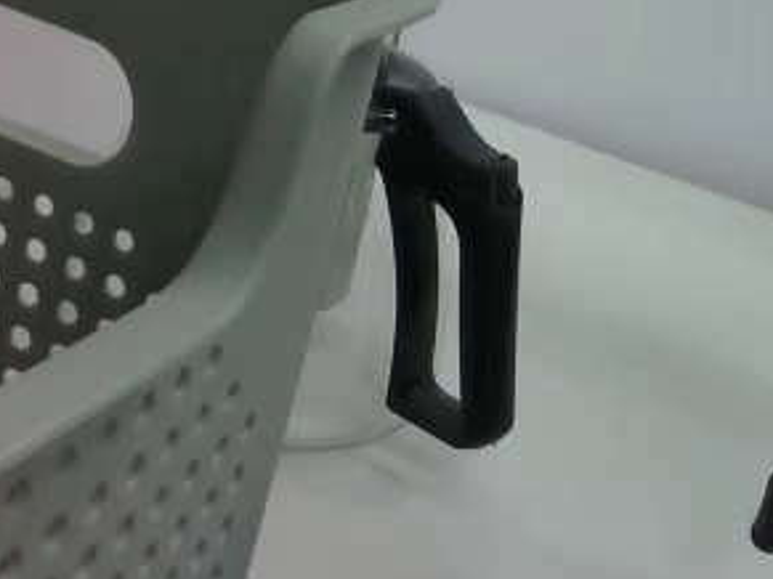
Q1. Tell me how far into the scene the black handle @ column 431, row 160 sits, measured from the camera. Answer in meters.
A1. 0.472 meters.

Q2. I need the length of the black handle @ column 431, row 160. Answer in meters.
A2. 0.109 meters.

